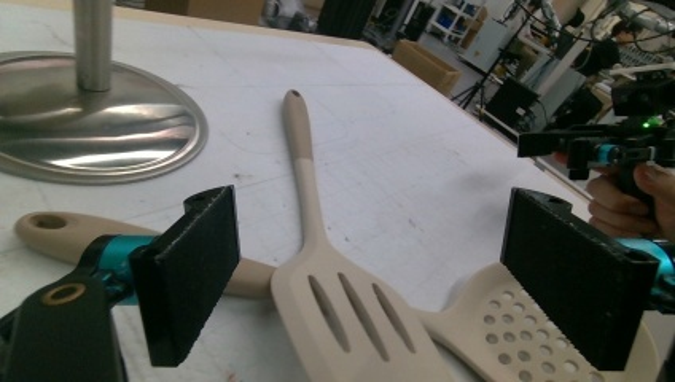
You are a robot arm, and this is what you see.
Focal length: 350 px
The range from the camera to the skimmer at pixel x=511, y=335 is 0.22 metres.
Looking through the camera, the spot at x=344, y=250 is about 0.23 metres away.
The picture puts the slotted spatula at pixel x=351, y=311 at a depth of 0.16 metres.
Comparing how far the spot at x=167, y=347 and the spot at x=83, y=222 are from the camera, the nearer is the spot at x=167, y=347.
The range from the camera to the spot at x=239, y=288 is 0.17 metres.
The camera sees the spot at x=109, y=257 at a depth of 0.07 metres.
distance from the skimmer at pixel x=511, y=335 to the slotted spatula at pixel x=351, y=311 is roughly 0.12 metres
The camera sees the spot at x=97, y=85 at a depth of 0.22 metres.
